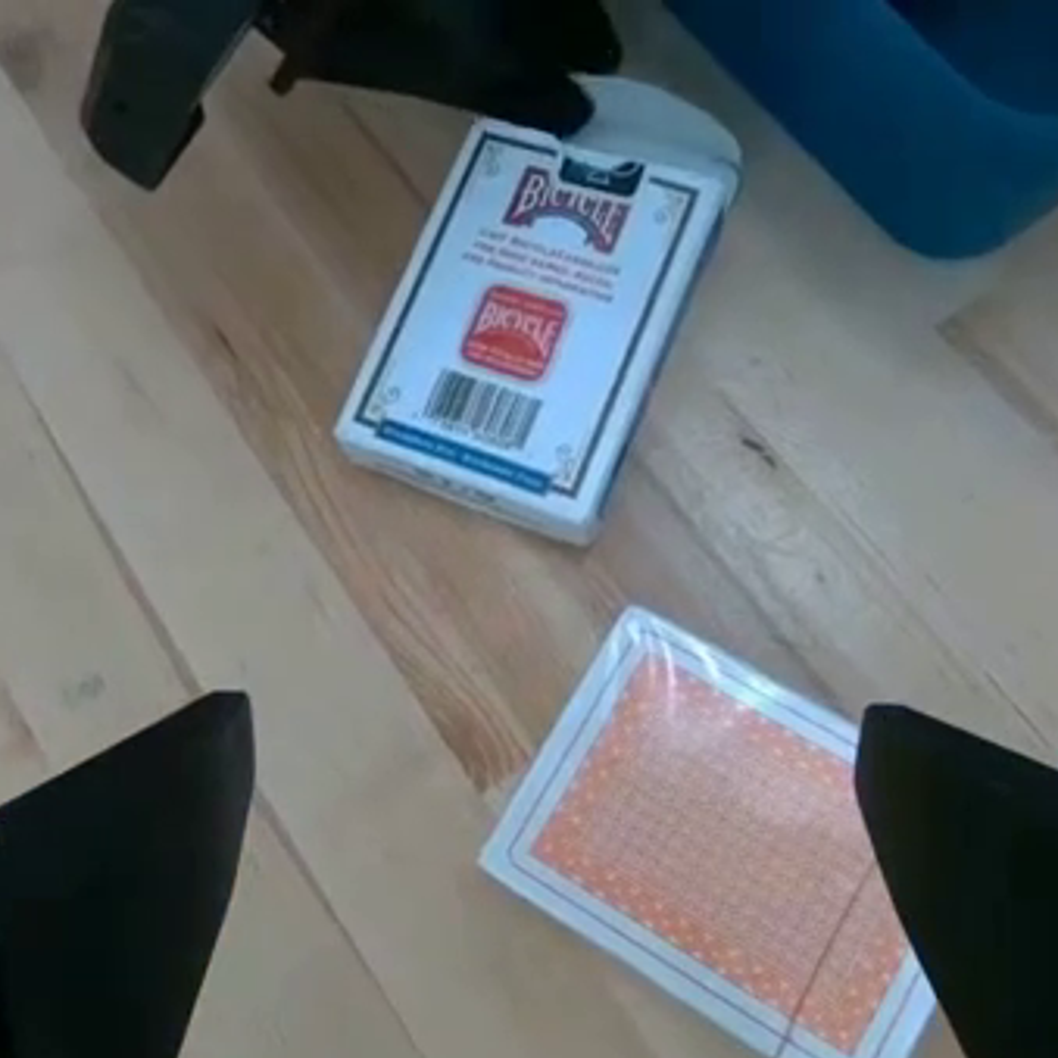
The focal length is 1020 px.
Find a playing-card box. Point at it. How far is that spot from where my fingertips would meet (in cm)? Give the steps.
Where the fingertips would meet: pixel (560, 739), depth ≈ 10.9 cm
Playing-card box: pixel (681, 837), depth ≈ 21.1 cm
Ahead = object depth − fingertip depth = 21.1 − 10.9 = 10.2 cm
Right of the fingertips ≈ 3.5 cm
Down from the fingertips ≈ 3.8 cm
Straight-line distance = √(ahead² + right² + down²) = √(10.2² + 3.5² + 3.8²) = 11.4 cm
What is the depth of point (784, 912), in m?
0.20
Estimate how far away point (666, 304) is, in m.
0.24
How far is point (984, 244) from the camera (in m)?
0.23
